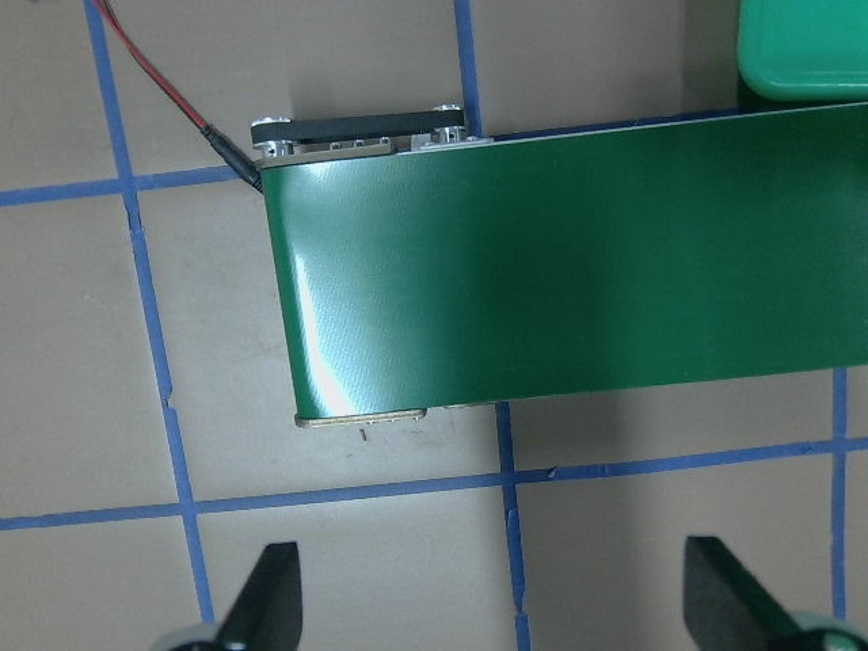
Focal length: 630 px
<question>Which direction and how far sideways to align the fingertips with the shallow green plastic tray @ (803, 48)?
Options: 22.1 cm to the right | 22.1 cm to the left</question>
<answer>22.1 cm to the right</answer>
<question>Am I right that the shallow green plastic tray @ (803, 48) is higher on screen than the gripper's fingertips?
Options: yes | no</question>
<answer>yes</answer>
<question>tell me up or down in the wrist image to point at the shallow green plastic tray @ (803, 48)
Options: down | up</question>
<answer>up</answer>
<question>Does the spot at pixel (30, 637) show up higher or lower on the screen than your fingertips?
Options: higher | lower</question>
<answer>lower</answer>
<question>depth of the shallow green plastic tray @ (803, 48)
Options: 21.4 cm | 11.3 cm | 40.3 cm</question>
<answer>40.3 cm</answer>
